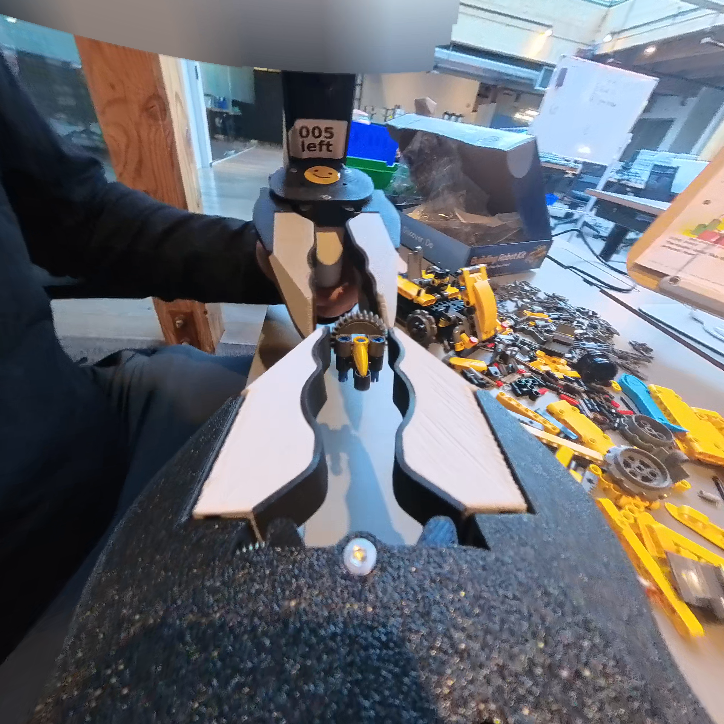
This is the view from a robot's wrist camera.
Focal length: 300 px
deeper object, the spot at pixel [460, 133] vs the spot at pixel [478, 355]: the spot at pixel [460, 133]
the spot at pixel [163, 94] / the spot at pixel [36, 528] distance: 41.5 in
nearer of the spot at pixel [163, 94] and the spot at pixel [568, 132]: the spot at pixel [163, 94]
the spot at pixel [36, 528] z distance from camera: 7.4 in
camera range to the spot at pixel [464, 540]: 2.6 in
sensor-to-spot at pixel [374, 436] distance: 9.1 in
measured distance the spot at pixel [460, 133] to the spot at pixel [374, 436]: 19.9 in
